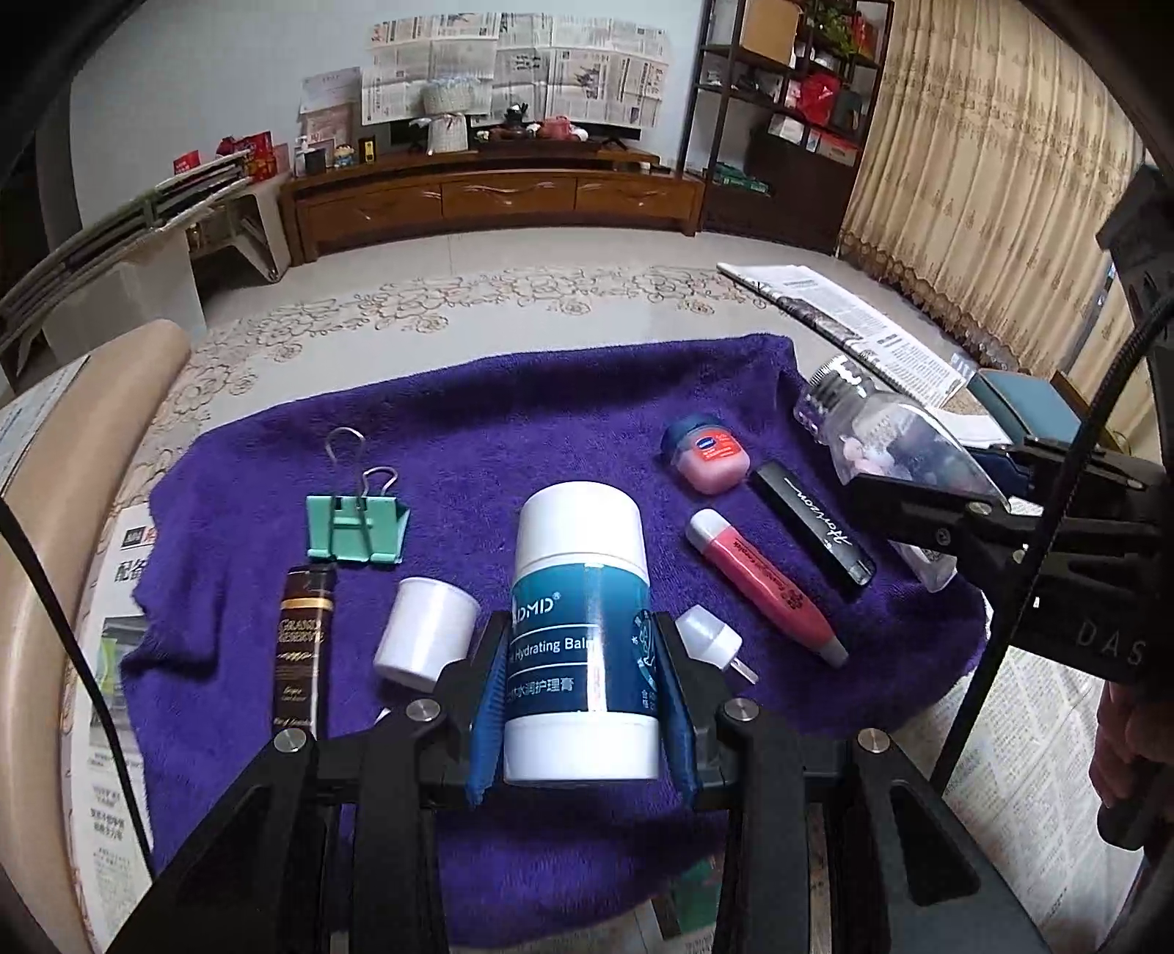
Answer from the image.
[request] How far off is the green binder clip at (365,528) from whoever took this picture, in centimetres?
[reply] 16.5 cm
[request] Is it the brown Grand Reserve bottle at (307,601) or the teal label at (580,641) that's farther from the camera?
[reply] The brown Grand Reserve bottle
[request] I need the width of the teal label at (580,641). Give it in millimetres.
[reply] 31 mm
